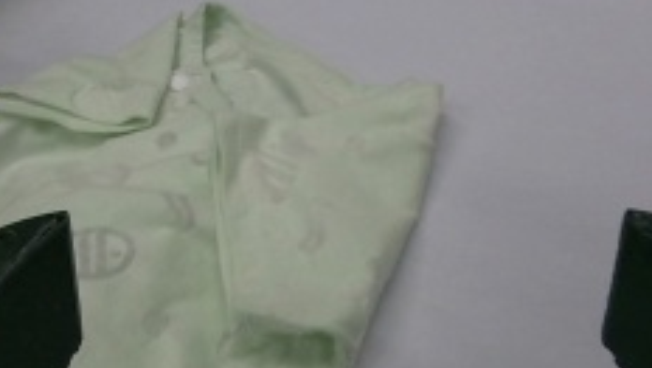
How far are the spot at pixel [189, 7] and the spot at pixel [54, 96] from each other? (in millimeters) A rough figure will do. -> about 100 mm
If I'm looking through this camera, how far away is the spot at pixel [189, 7]? (in millimeters) A rough figure will do. -> about 317 mm
How far back from the lens is the spot at pixel [54, 96]? (in millimeters) A rough figure will do. -> about 244 mm
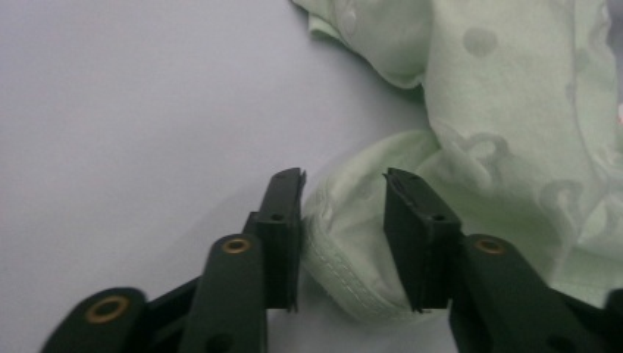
How far are the spot at pixel [570, 119] and the spot at pixel [371, 88] from each other? (in millimeters) A rough figure will do. -> about 81 mm
If I'm looking through this camera, how far away is the spot at pixel [570, 119]? (in millimeters) A rough figure will do. -> about 92 mm
How far back from the lens is the spot at pixel [368, 112]? (in millimeters) A rough figure will do. -> about 140 mm
